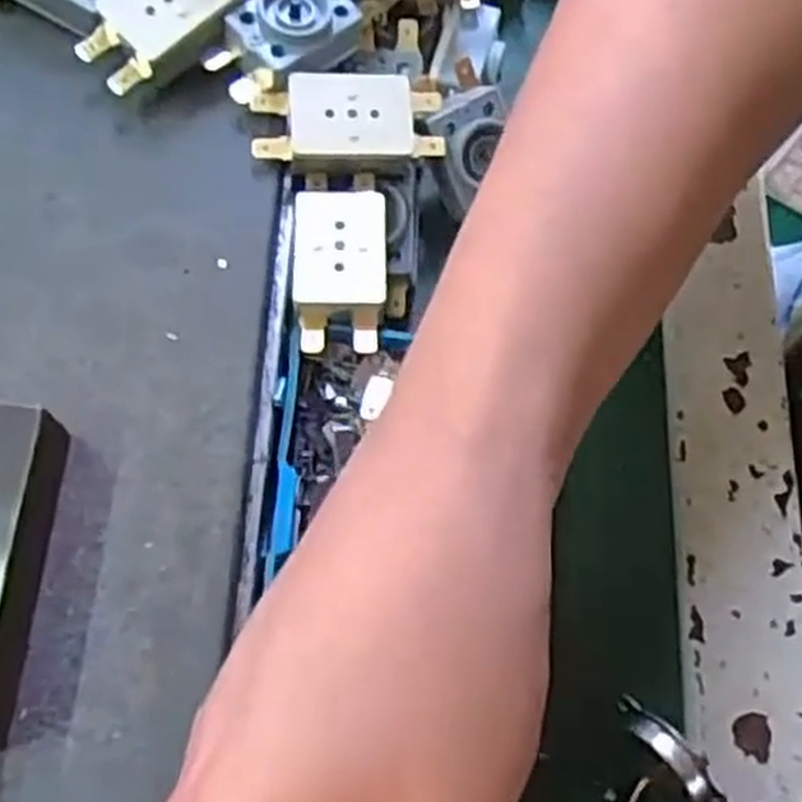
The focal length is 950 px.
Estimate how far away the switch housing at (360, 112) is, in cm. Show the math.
Endpoints: (253, 139), (444, 141)
Real span: about 5.9 cm
Span in pixels = sqrt((444 - 253)^2 + (141 - 139)^2) = 191 px
Distance = focal length * real span / span in pixels = 950 * 5.9 / 191 = 29.3 cm
